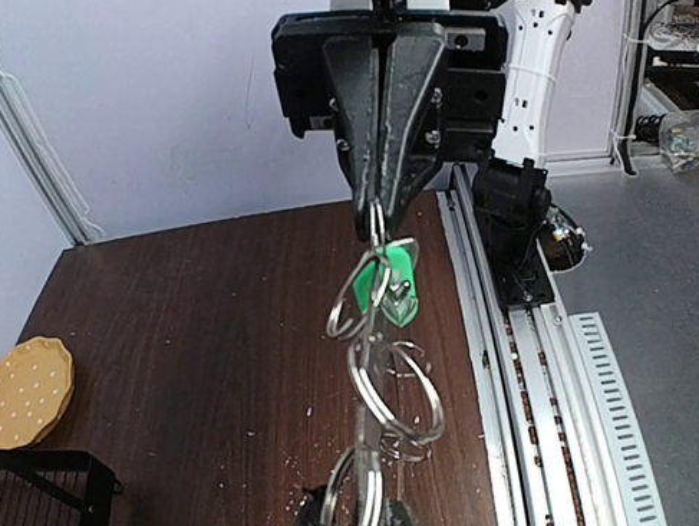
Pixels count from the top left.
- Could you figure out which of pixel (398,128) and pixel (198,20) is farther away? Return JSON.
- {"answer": "pixel (198,20)"}
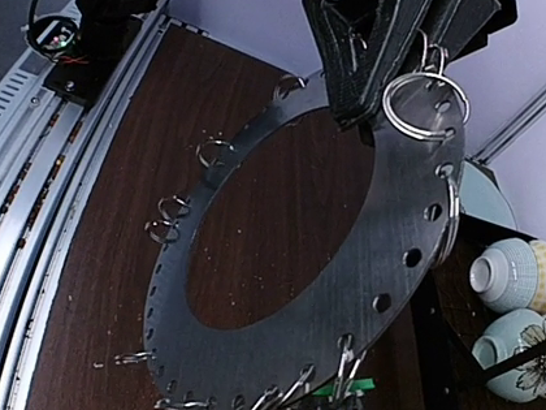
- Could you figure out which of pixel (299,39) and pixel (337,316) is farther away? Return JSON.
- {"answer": "pixel (299,39)"}
